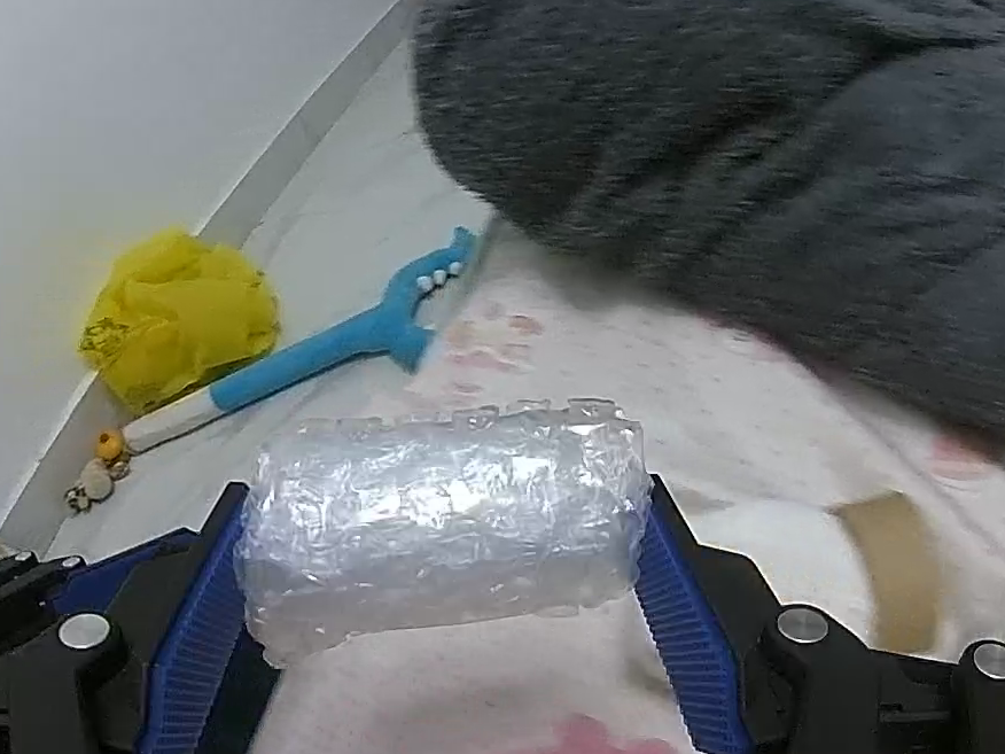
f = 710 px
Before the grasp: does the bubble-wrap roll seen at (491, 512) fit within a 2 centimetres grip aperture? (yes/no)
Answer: no
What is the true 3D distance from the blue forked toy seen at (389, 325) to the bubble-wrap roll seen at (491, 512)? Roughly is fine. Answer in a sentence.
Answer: The distance from the blue forked toy seen at (389, 325) to the bubble-wrap roll seen at (491, 512) is 91 centimetres.
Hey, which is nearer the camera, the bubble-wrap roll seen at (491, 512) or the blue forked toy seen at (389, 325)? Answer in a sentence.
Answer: Between the bubble-wrap roll seen at (491, 512) and the blue forked toy seen at (389, 325), the one closer to the camera is the bubble-wrap roll.
